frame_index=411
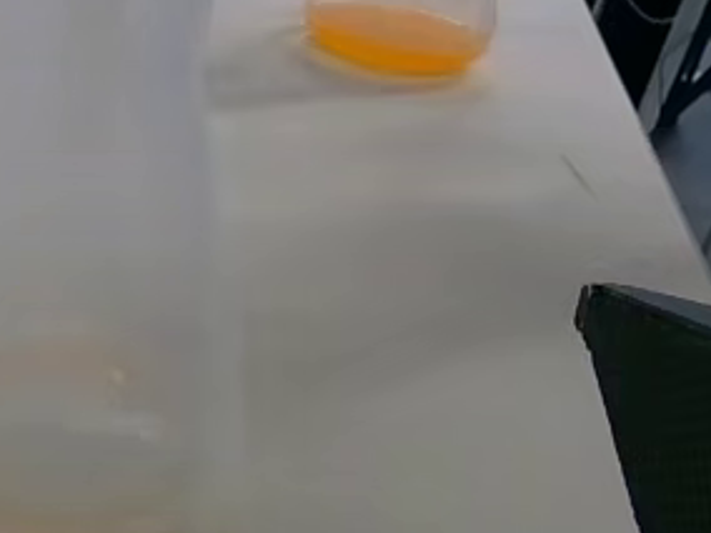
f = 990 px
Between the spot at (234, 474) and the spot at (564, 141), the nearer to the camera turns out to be the spot at (234, 474).
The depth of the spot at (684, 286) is 350 mm.
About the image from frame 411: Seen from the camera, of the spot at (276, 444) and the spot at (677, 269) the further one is the spot at (677, 269).
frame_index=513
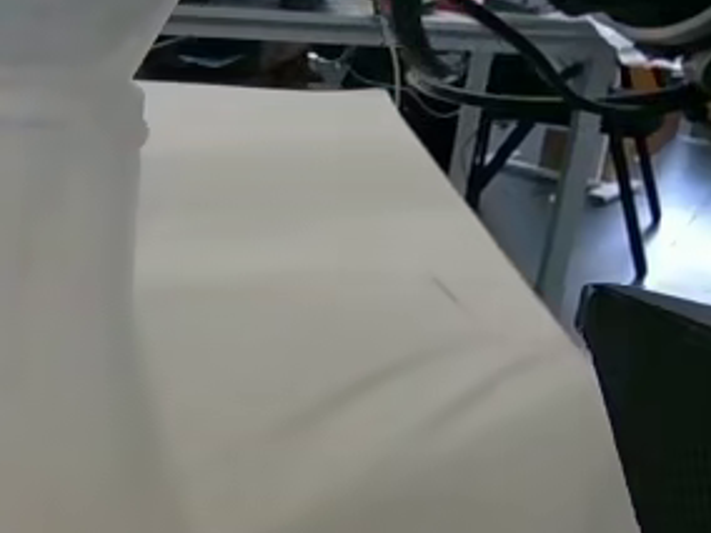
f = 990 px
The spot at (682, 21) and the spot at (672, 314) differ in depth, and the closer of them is the spot at (672, 314).
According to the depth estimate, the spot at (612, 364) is 103 mm from the camera.
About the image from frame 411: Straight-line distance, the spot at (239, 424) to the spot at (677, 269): 196 mm.
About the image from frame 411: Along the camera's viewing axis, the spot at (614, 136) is 468 mm out.
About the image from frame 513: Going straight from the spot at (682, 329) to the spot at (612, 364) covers 14 mm.
